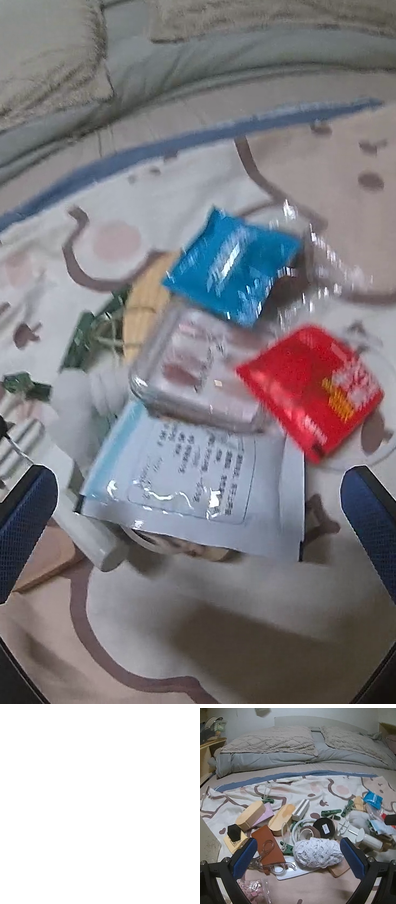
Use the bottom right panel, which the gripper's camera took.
### What's the straight distance from the cartoon-printed blanket at <331, 784> over to pixel <284, 862>? Use inches. Return JSON.
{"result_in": 11.3}

### What's the camera's distance to the cartoon-printed blanket at <331, 784>? Use inches. Return JSON.
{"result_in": 13.0}

### What depth would a depth sensor at the camera report for pixel <266, 872>? Use inches. Return JSON.
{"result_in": 5.6}

### From the camera, how far is pixel <284, 862>? Use inches. Return JSON.
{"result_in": 6.0}

### How far does the camera sit from pixel <276, 747>? Use inches. Return JSON.
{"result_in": 21.6}

### please estimate depth for pixel <324, 855>
Use inches. Return JSON.
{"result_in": 5.0}

### Report the depth value at pixel <284, 846>. Use inches. Return JSON.
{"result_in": 7.1}

